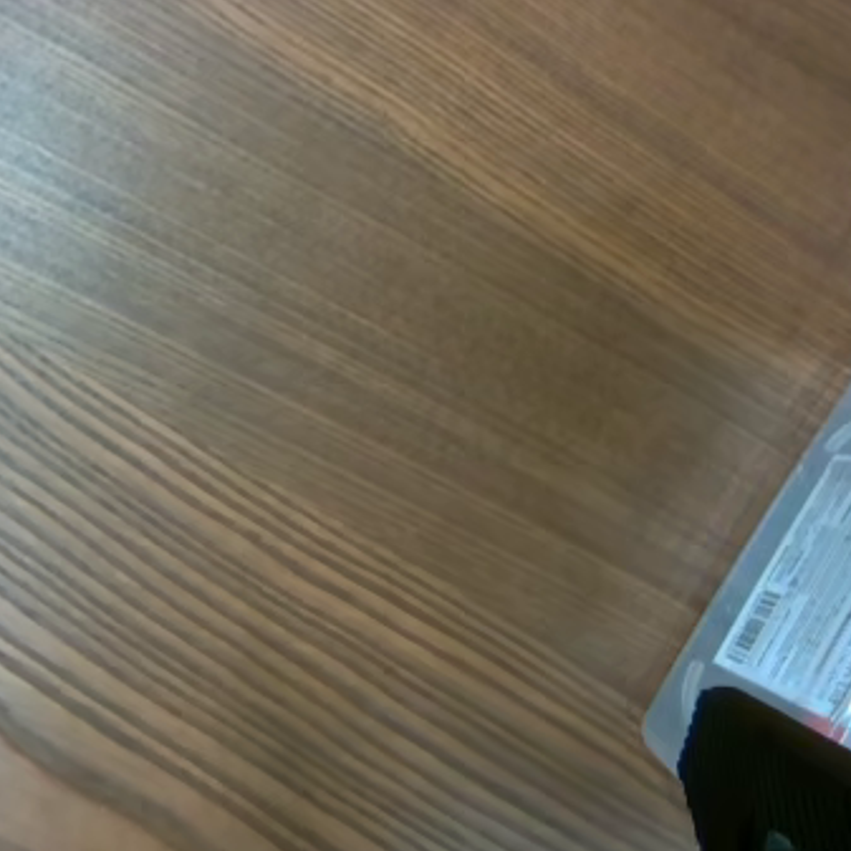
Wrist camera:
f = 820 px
Laterally, the container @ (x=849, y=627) lies away from the gripper tips by 15 centimeters to the right.
The container lies ahead of the gripper tips, along the gripper axis, by 11 centimeters.
